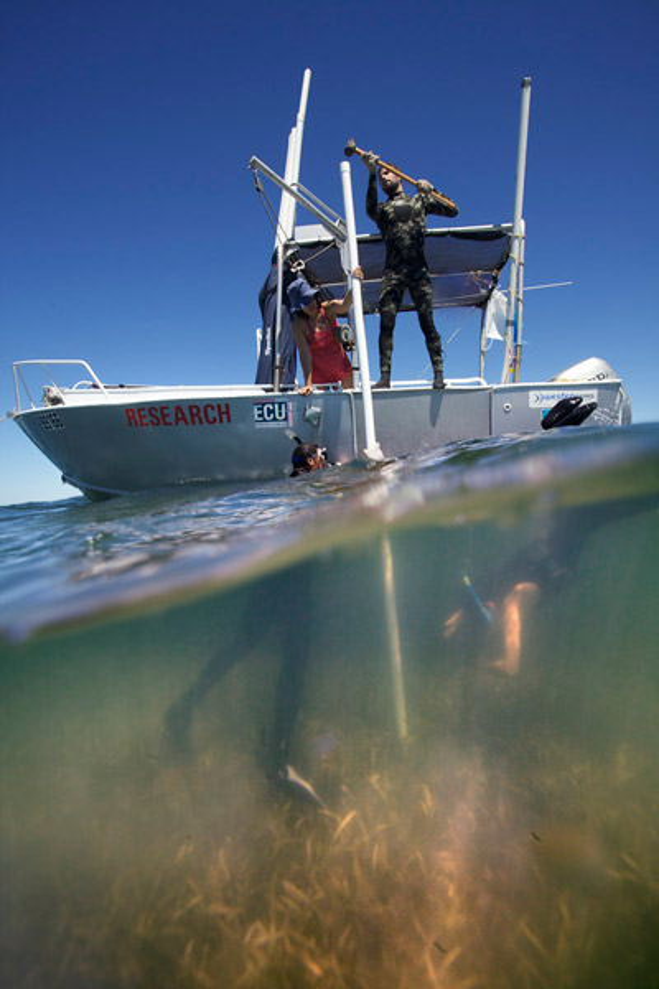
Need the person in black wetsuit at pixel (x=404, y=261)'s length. about 5.6 ft
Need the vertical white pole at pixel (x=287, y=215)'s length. about 10.3 ft
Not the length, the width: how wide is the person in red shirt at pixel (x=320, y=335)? about 1.3 ft
